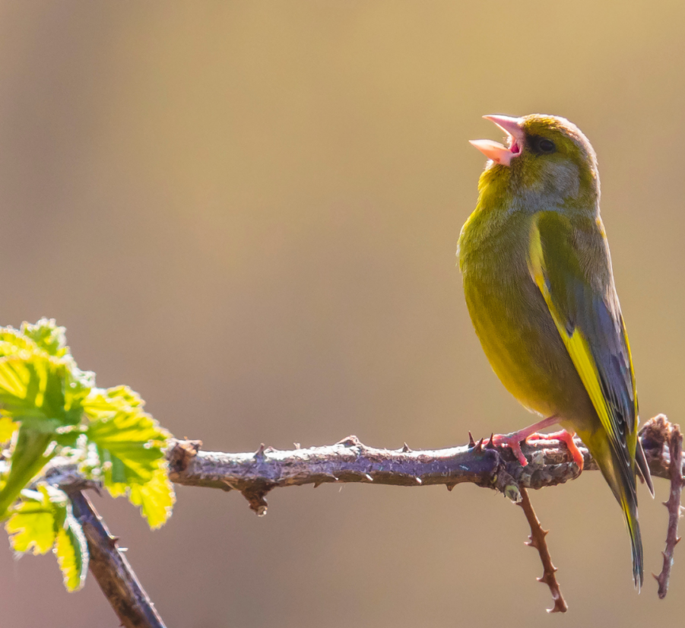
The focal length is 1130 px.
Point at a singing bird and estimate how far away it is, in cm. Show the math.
Position in the image: (552, 300)
Edge pixels: (506, 118), (635, 585)
Size in the image = √((635 − 506)² + (585 − 118)²) = 484 px
Real size ≈ 15.0 cm
Distance = focal length × real size / size in the image = 1130 × 15.0 / 484 = 35.0 cm
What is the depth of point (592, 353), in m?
0.347
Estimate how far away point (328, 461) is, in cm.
24.2
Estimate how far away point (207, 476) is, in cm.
21.9
